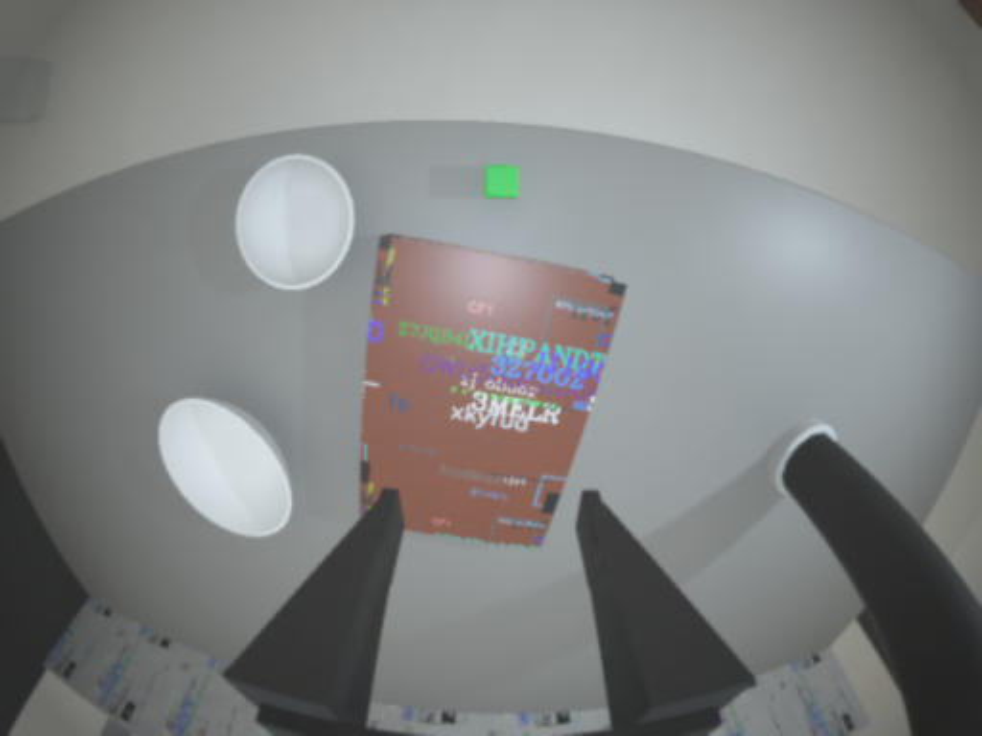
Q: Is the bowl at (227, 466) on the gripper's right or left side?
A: Left
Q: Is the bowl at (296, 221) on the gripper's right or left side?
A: Left
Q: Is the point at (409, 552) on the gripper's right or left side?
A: Left
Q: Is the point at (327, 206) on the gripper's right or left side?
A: Left
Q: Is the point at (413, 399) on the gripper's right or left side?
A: Left
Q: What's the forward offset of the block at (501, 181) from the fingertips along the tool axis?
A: About 16.7 centimeters
